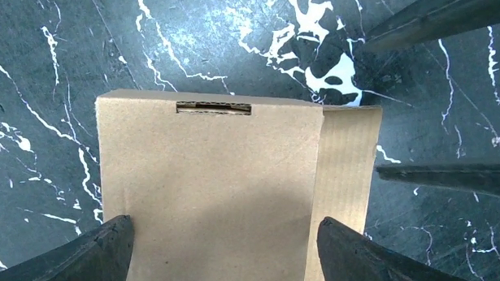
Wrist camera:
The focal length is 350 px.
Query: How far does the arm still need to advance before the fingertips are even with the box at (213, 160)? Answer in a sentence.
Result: The fingertips would come level with the box at (213, 160) after a forward move of 17 millimeters.
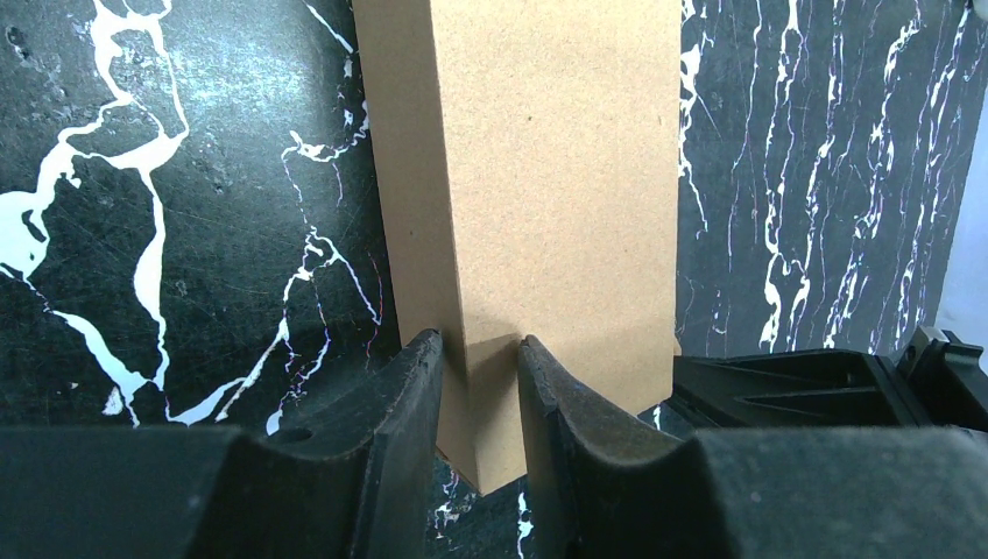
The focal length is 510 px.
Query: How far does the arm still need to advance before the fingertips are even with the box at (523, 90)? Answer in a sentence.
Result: The fingertips would come level with the box at (523, 90) after a forward move of 41 millimeters.
